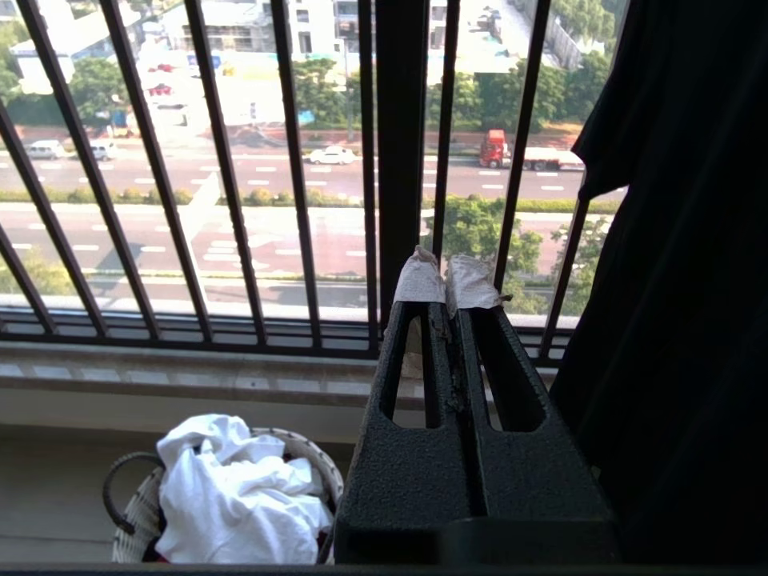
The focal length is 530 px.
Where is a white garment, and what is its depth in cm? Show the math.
Location: (246, 510)
Edge pixels: (160, 488), (322, 489)
Apparent span = √((322 - 160)² + (489 - 488)²) = 162 px
Physical span ≈ 27.9 cm
Depth = focal length × physical span / apparent span = 530 × 27.9 / 162 = 91.3 cm
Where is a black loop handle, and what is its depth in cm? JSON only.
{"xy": [118, 465], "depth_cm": 90.4}
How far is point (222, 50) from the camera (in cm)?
83.3
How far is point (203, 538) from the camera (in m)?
0.81
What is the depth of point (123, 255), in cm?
108.8
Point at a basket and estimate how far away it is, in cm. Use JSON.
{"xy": [138, 530], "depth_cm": 91.7}
